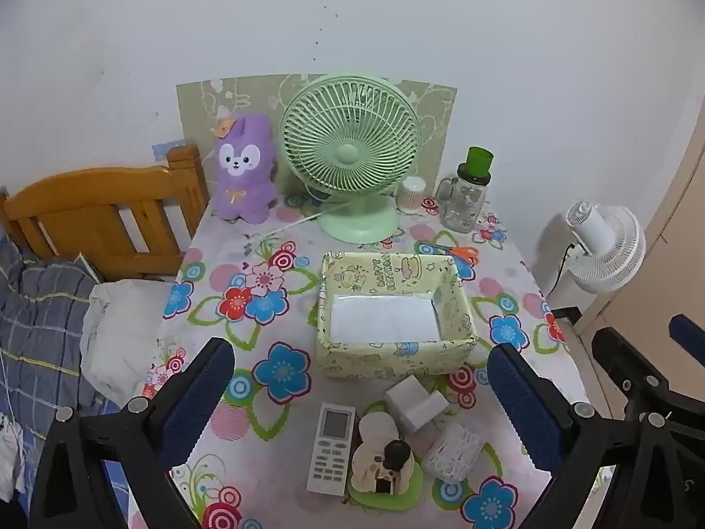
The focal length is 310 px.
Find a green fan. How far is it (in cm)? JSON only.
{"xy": [350, 135], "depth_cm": 40.5}
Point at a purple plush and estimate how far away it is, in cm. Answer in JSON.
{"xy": [245, 191], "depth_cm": 57.5}
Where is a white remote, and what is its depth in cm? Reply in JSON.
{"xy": [336, 420], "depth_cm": 34.3}
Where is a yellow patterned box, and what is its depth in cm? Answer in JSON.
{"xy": [348, 274], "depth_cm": 46.4}
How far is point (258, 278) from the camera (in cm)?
52.0
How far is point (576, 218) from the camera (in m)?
0.689
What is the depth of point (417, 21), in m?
0.460
